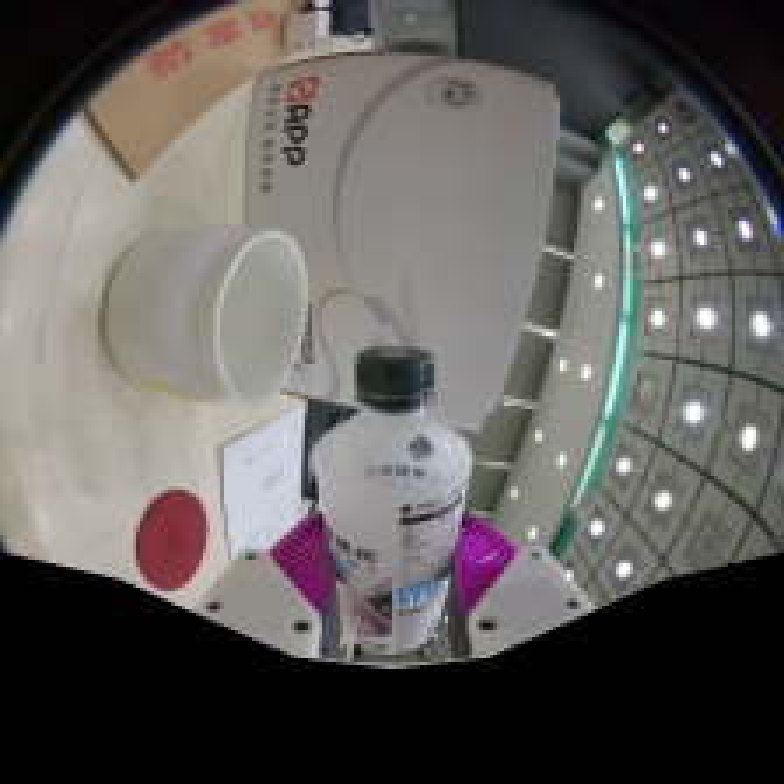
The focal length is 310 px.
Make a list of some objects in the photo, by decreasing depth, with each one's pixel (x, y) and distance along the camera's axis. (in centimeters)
1. white paper card: [260, 470], 31.3 cm
2. white cardboard box: [414, 194], 16.3 cm
3. red round coaster: [173, 533], 16.3 cm
4. white cup: [215, 313], 8.8 cm

